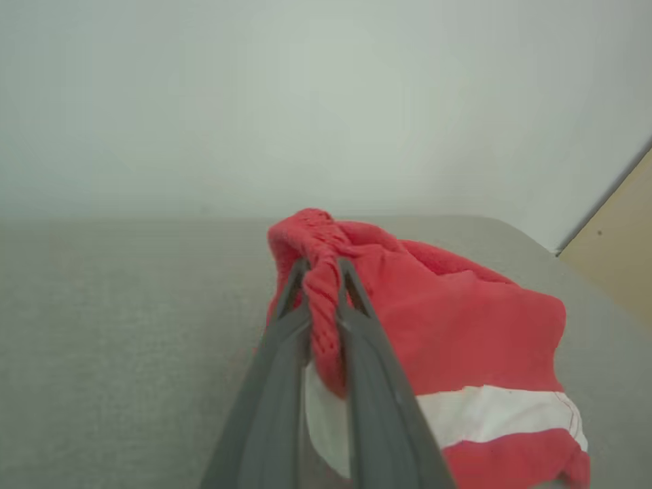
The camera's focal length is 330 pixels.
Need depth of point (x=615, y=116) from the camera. 87.5 centimetres
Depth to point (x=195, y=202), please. 49.1 centimetres
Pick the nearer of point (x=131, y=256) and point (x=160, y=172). point (x=131, y=256)
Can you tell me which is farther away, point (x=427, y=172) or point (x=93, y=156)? point (x=427, y=172)
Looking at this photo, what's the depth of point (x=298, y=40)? 42.9 centimetres
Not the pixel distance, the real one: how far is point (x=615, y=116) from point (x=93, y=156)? 117.5 centimetres
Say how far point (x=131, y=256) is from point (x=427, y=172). 58.0 centimetres
